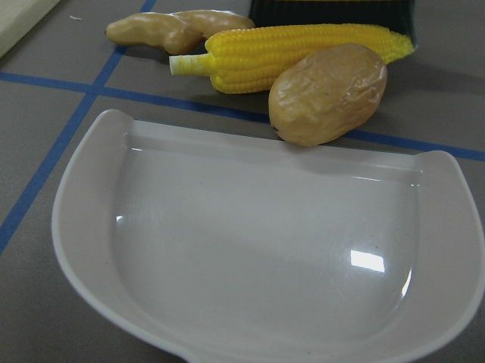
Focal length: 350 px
the brown potato seen at (327, 94) real width (millimeters): 56
the brown potato seen at (327, 94) maximum length (millimeters): 88
the brown potato seen at (327, 94) observed depth (millimeters): 224
